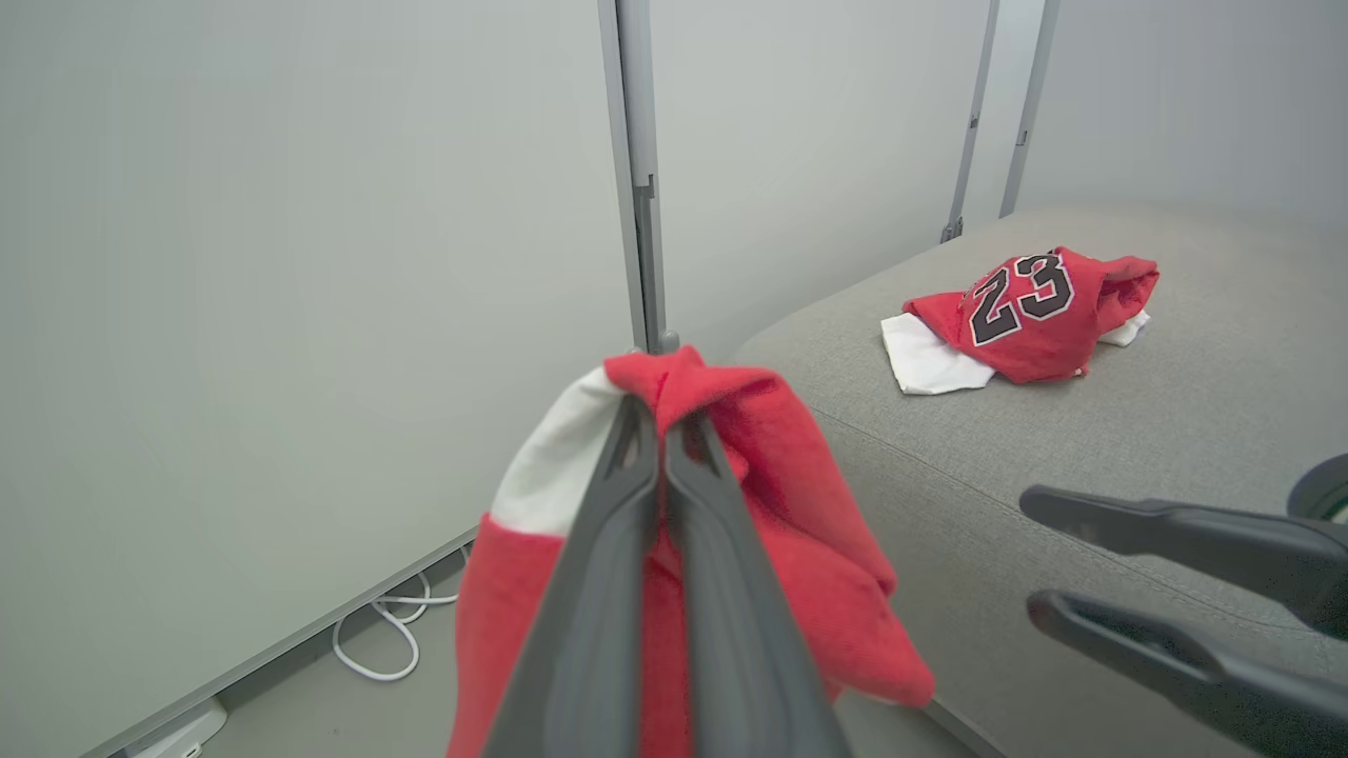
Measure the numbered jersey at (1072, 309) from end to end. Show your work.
Real size ≈ 20.5 cm
Opposite edges: (947, 340), (1151, 290)
Size in the image = √((1151 - 947)² + (340 - 290)²) = 210 px
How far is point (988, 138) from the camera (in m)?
1.293
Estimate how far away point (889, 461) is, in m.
0.441
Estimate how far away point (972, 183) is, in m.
1.374
